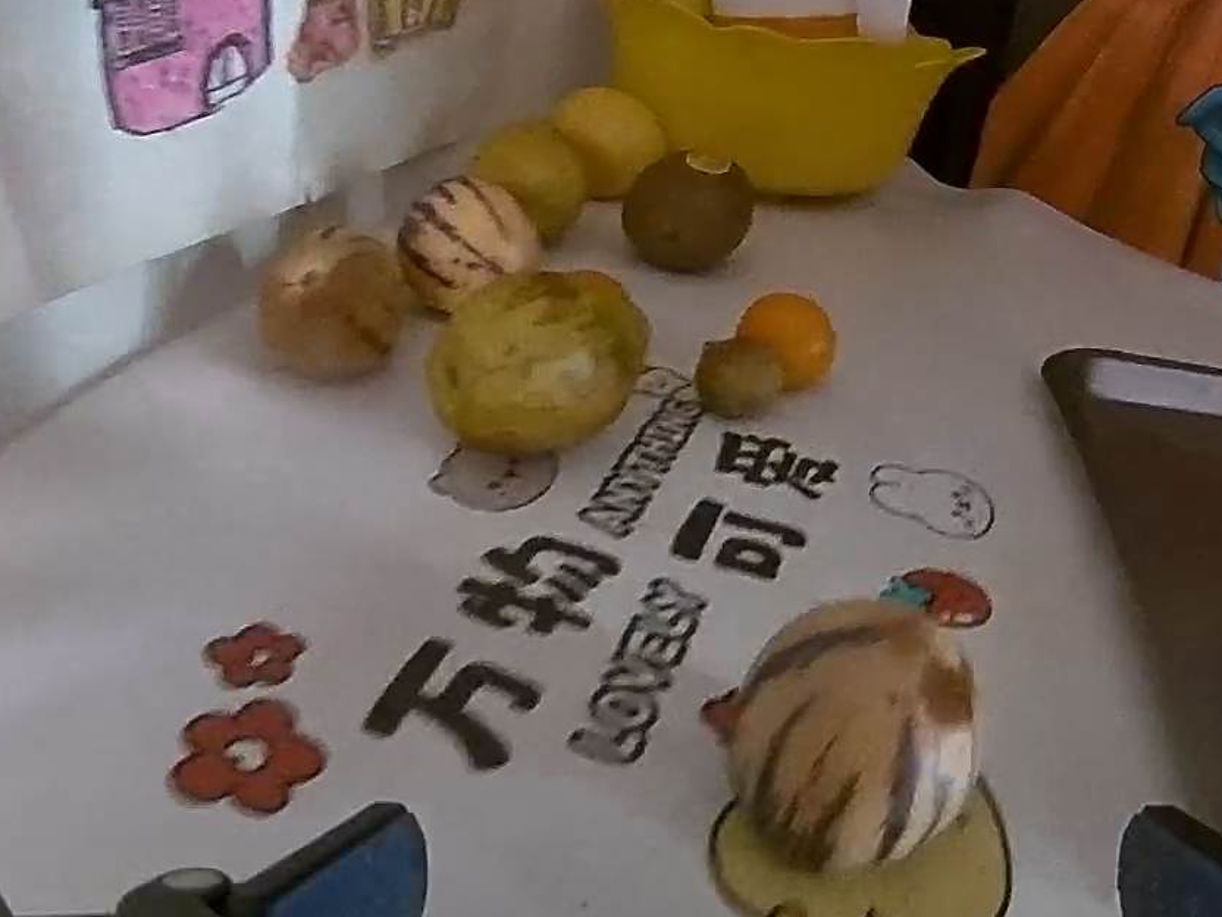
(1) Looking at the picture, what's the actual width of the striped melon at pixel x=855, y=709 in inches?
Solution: 1.8
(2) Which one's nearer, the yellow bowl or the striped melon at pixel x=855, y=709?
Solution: striped melon
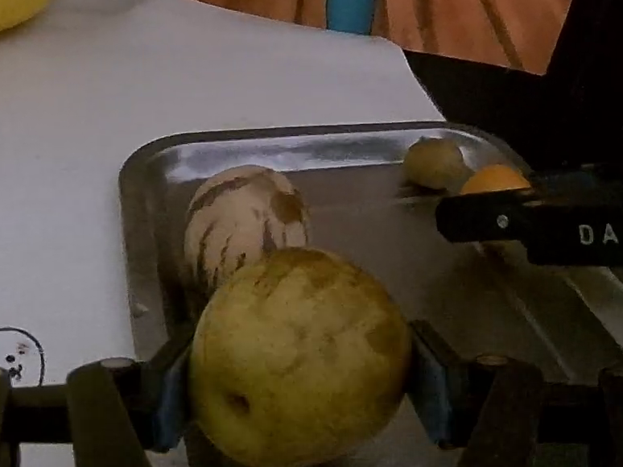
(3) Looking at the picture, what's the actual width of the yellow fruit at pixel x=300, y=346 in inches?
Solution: 2.0
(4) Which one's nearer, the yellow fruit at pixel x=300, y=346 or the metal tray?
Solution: yellow fruit
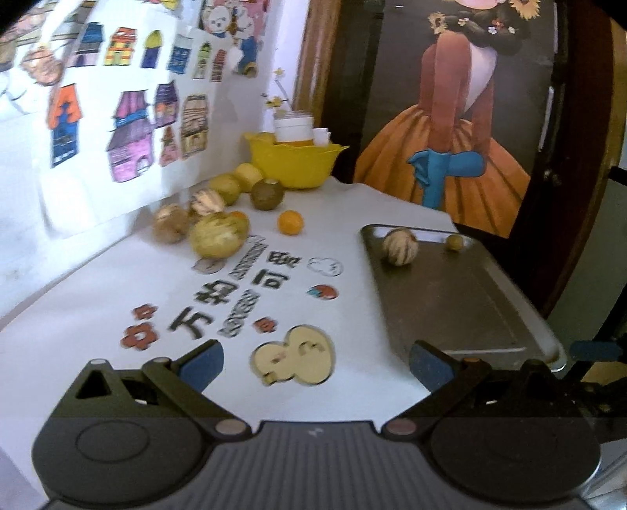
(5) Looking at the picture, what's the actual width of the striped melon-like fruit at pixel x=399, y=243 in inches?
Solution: 1.8
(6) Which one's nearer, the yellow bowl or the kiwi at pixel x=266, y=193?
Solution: kiwi
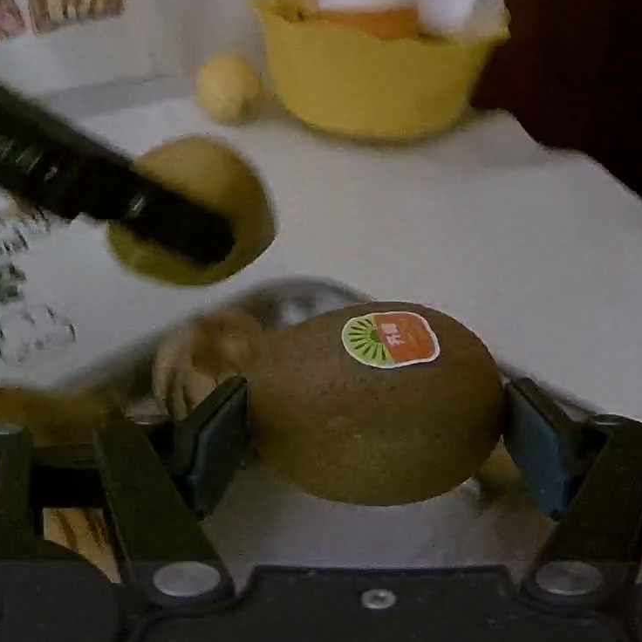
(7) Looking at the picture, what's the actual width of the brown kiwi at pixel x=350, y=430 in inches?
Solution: 2.1
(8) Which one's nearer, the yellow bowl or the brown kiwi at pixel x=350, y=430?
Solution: brown kiwi
